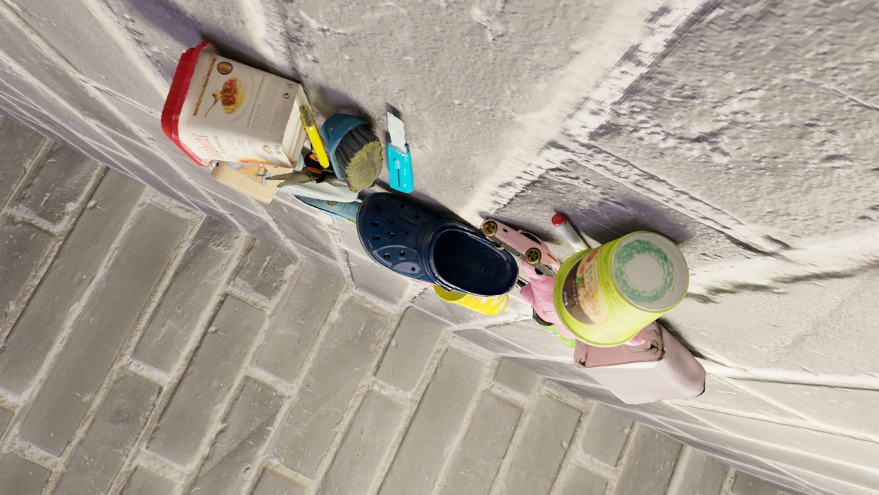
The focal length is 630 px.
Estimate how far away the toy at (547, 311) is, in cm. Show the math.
Edge pixels: (520, 265), (644, 341)
Real size across the line of sight ≈ 20.8 cm
Apparent size = √((644 − 520)² + (341 − 265)²) = 145 px
Distance from the camera = focal length × real size / apparent size = 630 × 20.8 / 145 = 90.4 cm
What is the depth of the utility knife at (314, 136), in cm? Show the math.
Edge pixels: (301, 104), (326, 168)
Real size across the line of sight ≈ 7.7 cm
Apparent size = √((326 − 301)² + (168 − 104)²) = 69 px
Distance from the camera = focal length × real size / apparent size = 630 × 7.7 / 69 = 70.3 cm
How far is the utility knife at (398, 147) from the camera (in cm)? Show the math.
Edge pixels: (396, 115), (401, 192)
Real size across the line of sight ≈ 8.7 cm
Apparent size = √((401 − 396)² + (192 − 115)²) = 77 px
Distance from the camera = focal length × real size / apparent size = 630 × 8.7 / 77 = 71.2 cm
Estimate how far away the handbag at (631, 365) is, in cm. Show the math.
Edge pixels: (581, 371), (695, 358)
Real size across the line of sight ≈ 18.3 cm
Apparent size = √((695 − 581)² + (371 − 358)²) = 115 px
Distance from the camera = focal length × real size / apparent size = 630 × 18.3 / 115 = 100.3 cm
